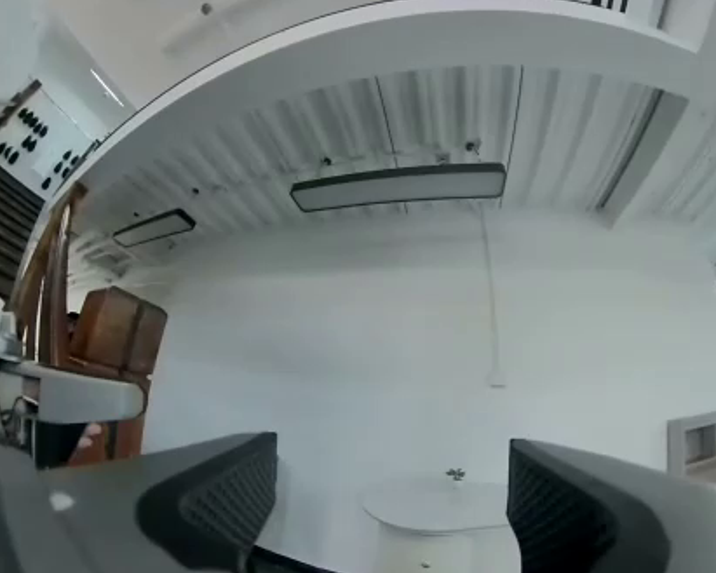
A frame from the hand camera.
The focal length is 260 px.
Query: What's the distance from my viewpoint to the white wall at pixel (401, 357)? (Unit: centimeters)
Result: Around 146.4 cm
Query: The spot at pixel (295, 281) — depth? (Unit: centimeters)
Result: Around 195.8 cm
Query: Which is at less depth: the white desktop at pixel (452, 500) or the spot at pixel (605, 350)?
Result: The white desktop at pixel (452, 500)
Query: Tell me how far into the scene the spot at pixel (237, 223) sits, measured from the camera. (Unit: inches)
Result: Around 92.6 in
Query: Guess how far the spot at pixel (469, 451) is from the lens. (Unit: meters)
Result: Around 1.122 m
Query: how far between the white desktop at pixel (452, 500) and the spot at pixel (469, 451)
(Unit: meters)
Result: Around 0.348 m
